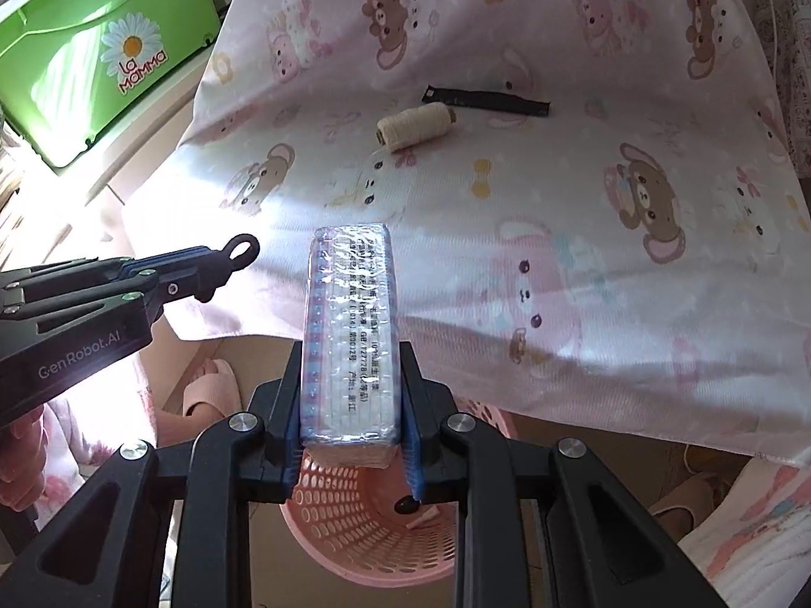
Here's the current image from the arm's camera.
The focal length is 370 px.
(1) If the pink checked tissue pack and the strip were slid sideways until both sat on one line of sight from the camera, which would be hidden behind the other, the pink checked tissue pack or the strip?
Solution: The strip.
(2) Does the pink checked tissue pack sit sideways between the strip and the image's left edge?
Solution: Yes.
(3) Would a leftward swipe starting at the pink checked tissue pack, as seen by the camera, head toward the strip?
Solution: No.
